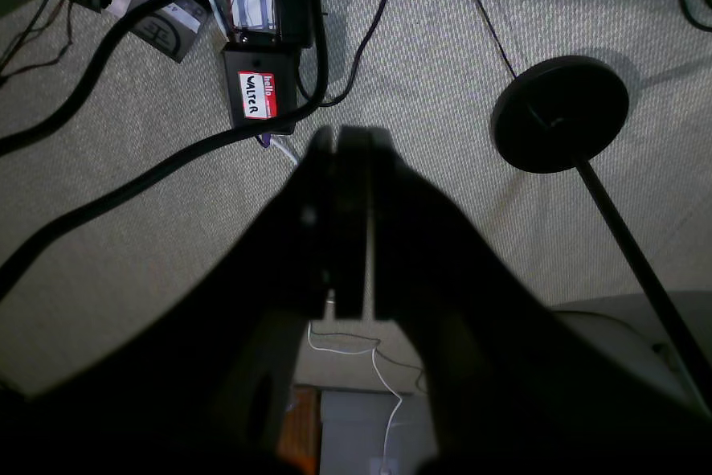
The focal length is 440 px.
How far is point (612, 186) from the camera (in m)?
0.752
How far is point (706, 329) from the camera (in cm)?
106.3
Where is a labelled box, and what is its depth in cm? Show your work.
Location: (258, 96)
Edge pixels: (259, 46), (259, 119)
Apparent span = 119 − 46 = 73 px
True span ≈ 9.7 cm
Distance from the camera = focal length × true span / apparent span = 440 × 9.7 / 73 = 58.5 cm
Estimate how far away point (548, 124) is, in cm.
65.1
